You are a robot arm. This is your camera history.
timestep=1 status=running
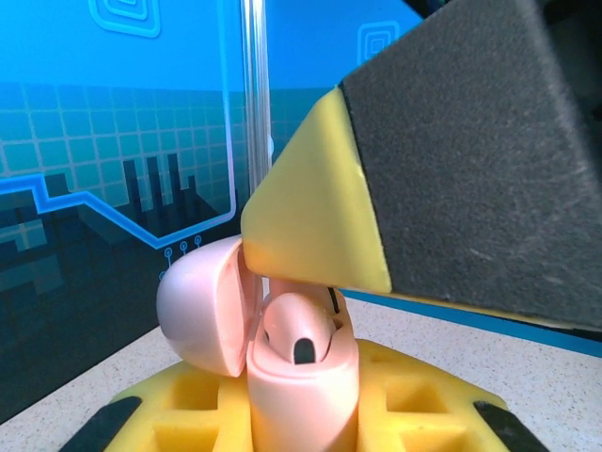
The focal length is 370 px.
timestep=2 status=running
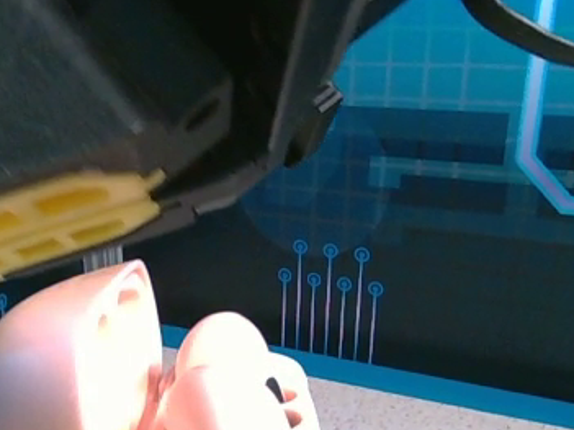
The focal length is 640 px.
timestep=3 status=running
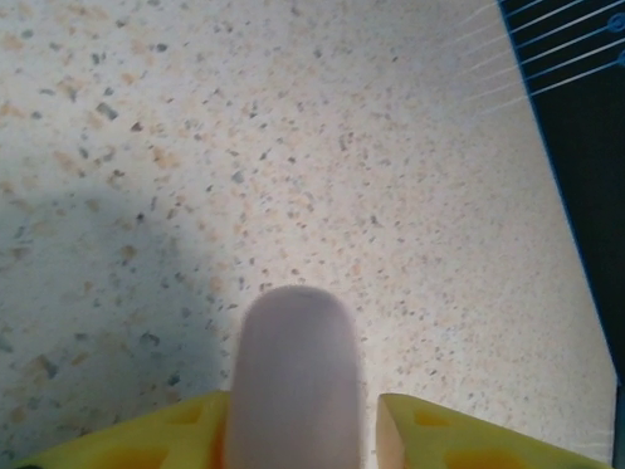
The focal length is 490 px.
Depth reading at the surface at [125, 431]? approximately 2.7 inches
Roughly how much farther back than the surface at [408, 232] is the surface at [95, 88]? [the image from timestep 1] approximately 17.7 inches
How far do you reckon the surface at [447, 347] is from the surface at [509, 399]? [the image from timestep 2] approximately 3.3 inches
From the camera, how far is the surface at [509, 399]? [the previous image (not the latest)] approximately 27.5 inches
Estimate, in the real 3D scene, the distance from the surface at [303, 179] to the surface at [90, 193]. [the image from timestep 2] approximately 25.6 inches
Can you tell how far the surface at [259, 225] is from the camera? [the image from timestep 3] approximately 5.5 inches
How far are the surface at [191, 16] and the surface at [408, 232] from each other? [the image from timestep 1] approximately 27.9 inches
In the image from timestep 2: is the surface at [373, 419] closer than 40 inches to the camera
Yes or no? yes
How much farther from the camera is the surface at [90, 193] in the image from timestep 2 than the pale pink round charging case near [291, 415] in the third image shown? 0.9 inches
